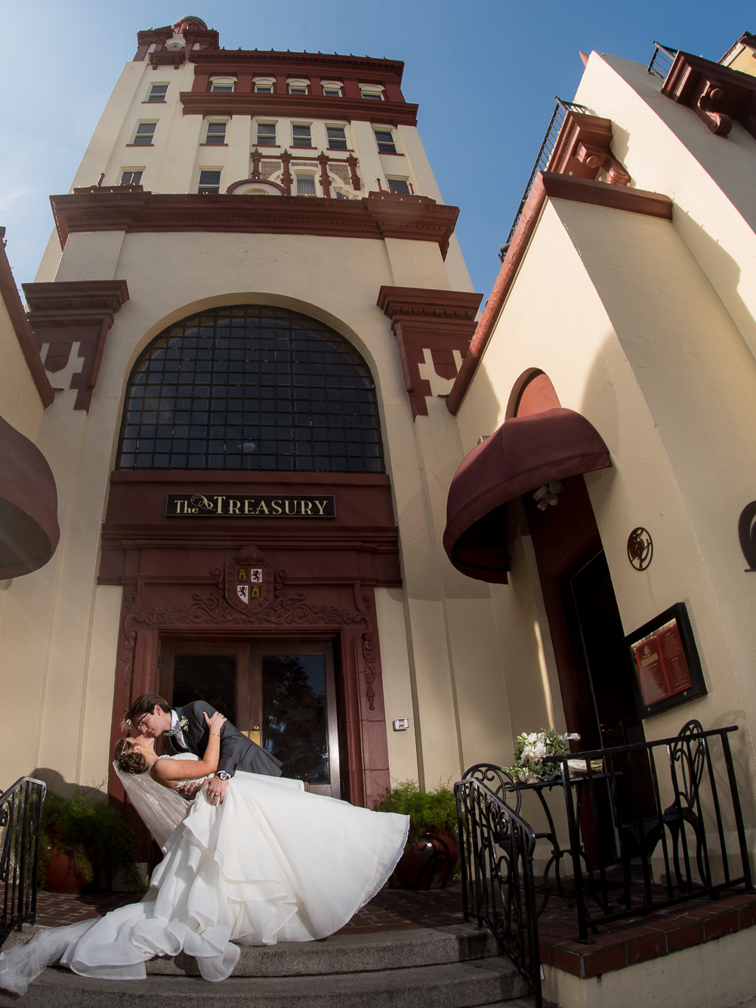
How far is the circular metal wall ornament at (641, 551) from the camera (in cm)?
547.7
